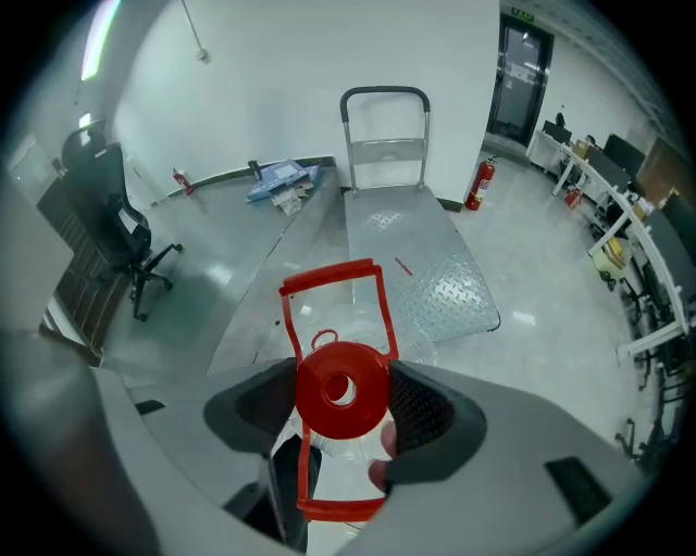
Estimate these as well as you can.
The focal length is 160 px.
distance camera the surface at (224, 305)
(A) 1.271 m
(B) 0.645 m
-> (B)
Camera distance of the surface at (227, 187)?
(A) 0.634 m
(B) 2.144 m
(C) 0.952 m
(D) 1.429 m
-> (D)
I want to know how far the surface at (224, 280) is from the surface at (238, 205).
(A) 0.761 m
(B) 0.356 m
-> (A)
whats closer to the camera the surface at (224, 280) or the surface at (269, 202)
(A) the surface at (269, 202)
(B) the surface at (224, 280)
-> (B)
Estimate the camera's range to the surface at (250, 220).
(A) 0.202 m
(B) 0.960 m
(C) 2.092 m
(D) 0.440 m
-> (B)
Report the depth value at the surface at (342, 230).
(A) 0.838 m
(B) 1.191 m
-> (B)
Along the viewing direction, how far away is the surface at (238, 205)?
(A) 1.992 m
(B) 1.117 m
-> (B)
